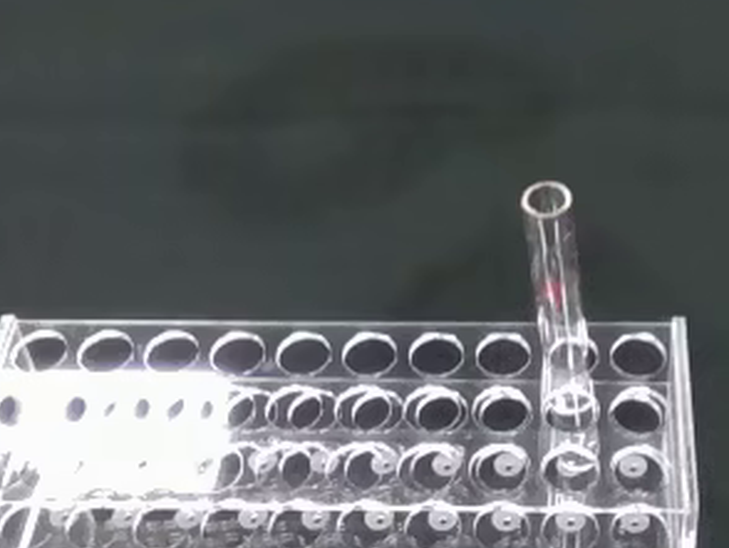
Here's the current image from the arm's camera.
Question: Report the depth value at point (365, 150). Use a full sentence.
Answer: Point (365, 150) sits 28.4 in from the camera.

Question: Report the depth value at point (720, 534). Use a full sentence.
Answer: Point (720, 534) sits 22.1 in from the camera.

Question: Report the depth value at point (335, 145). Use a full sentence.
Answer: Point (335, 145) sits 28.6 in from the camera.

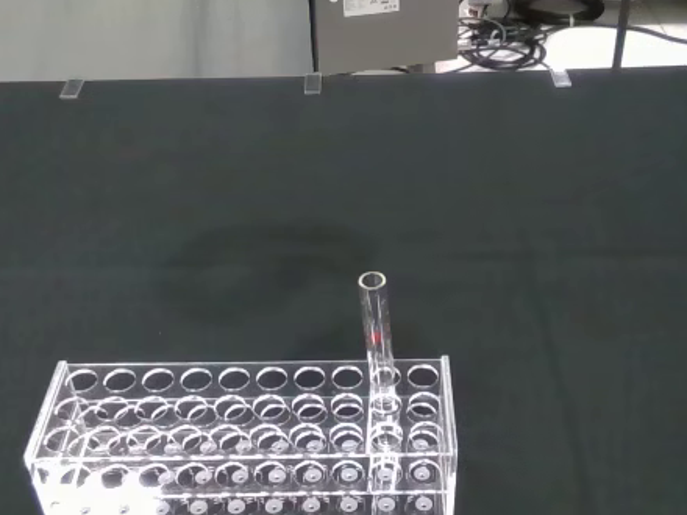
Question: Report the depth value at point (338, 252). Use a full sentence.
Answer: Point (338, 252) sits 32.1 in from the camera.

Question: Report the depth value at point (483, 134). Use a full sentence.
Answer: Point (483, 134) sits 37.9 in from the camera.

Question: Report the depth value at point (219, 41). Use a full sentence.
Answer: Point (219, 41) sits 73.9 in from the camera.

